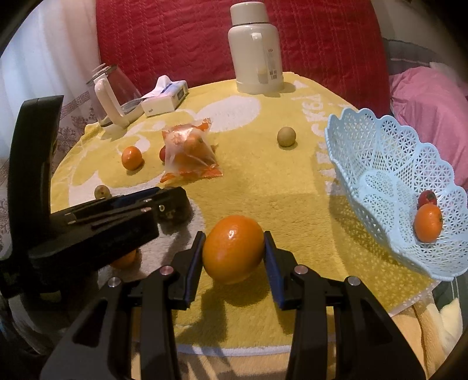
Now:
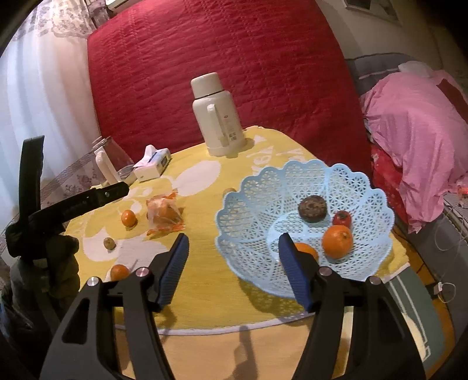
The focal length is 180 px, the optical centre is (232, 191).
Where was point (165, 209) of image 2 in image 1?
[194, 144]
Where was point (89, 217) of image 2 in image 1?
[80, 160]
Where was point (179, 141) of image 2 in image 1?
[193, 80]
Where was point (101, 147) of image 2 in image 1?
[103, 74]
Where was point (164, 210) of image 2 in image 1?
[192, 144]
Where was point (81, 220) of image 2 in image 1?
[70, 165]
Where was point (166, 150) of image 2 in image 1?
[183, 82]
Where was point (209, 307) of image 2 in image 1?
hidden
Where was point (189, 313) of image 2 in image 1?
[251, 320]
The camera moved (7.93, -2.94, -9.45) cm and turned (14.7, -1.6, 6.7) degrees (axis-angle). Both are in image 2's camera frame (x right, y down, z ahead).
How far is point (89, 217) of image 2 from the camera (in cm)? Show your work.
Match in image 1: (80, 160)
Lens distortion: too large to triangulate
Depth ≈ 44.7 cm
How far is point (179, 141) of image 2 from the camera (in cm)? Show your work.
Match in image 1: (193, 80)
Lens distortion: too large to triangulate
Depth ≈ 100.8 cm
